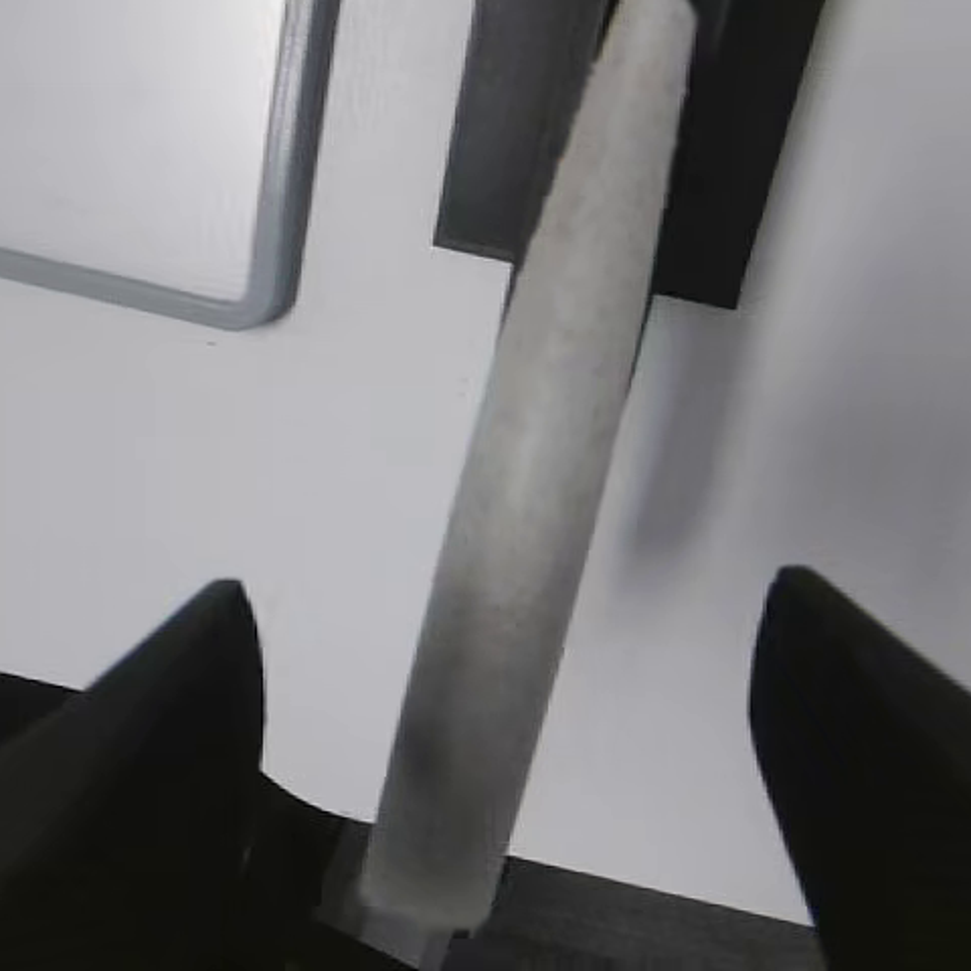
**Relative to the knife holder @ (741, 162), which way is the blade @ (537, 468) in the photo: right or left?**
left

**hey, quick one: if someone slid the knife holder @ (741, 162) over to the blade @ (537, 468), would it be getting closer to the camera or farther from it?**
closer

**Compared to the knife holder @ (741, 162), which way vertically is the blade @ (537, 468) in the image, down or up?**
down

